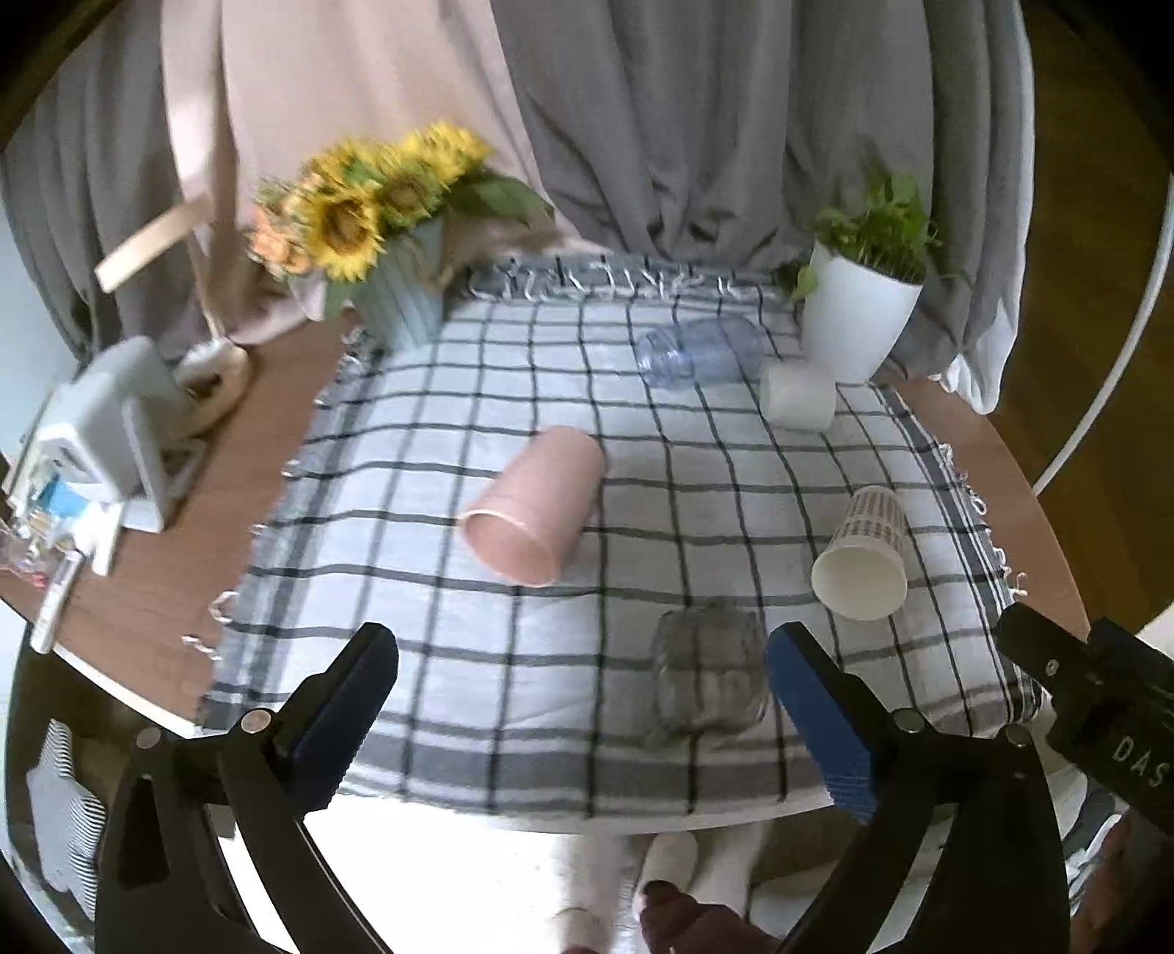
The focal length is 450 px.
What's the length of the vector from the white plant pot at x=855, y=316 to the checked cloth at x=441, y=683 (inches)?
=> 20.9 inches.
What's the length of the vector from the sunflower vase at x=400, y=301 to the patterned paper cup at x=863, y=551 (inches)?
=> 20.3 inches.
What's the length of the vector from the pink cup at x=533, y=507 to the white cup at x=797, y=397 (inches)?
=> 10.7 inches.
